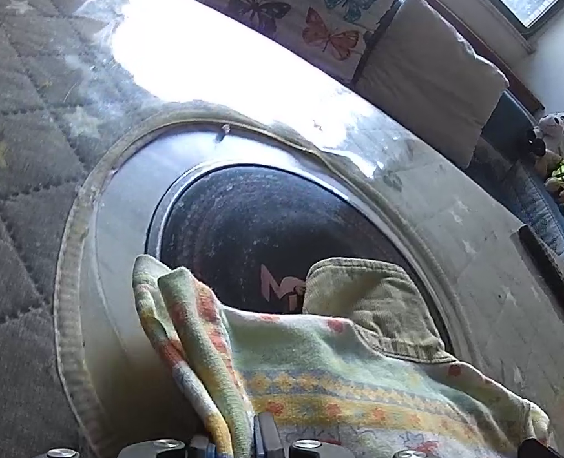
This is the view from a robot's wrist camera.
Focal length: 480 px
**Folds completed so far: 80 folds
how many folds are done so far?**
80 folds

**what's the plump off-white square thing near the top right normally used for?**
It's a cushion, normally used for leaning on or resting against.

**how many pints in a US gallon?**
8 pints

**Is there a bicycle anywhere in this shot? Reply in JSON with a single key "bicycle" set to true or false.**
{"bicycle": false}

**Please tell me the depth of the dark round inset seen at (251,214) as seen from the camera.**
29.0 cm

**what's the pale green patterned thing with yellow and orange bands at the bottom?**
a piece of patterned fabric, probably a garment

